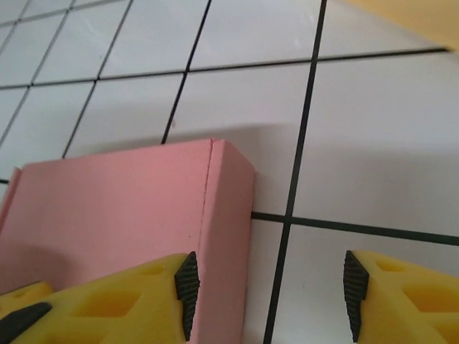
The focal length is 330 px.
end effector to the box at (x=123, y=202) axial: 6.6cm
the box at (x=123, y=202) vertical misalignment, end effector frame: down: 2.5cm
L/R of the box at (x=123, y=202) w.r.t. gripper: left
